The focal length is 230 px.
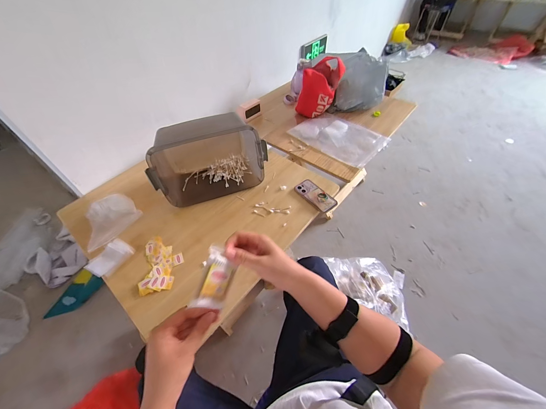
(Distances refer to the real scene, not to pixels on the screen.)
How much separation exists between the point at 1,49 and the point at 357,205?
167.6 centimetres

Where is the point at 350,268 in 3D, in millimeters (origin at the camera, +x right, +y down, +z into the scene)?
(364, 301, 1093)

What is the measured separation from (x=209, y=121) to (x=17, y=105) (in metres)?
0.585

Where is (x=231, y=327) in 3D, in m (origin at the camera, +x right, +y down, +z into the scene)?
(-0.184, 0.550, 1.045)

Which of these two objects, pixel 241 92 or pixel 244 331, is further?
pixel 241 92

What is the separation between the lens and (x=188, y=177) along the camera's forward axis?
97.0 cm

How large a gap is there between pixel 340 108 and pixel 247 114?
1.717ft

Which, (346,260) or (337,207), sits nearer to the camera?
(346,260)

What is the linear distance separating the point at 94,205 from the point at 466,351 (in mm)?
1645

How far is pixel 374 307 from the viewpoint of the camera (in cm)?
100.2

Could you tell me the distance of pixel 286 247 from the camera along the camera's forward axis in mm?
759

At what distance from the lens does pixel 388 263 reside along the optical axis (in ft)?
4.238

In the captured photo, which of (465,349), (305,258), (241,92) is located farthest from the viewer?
(241,92)

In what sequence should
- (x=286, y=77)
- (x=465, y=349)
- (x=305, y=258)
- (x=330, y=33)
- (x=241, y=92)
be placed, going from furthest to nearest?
(x=330, y=33) → (x=286, y=77) → (x=241, y=92) → (x=465, y=349) → (x=305, y=258)

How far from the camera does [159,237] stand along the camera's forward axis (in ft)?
2.616

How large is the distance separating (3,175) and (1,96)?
1.697 meters

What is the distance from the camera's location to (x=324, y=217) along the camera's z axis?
148.1cm

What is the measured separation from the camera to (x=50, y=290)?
48.17 inches

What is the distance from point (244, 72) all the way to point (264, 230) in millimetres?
1077

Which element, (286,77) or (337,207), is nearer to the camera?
(337,207)

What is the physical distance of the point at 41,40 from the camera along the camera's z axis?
73.4 cm

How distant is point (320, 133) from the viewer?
1142 millimetres

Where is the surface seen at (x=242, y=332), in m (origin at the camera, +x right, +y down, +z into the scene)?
(-0.137, 0.578, 1.053)
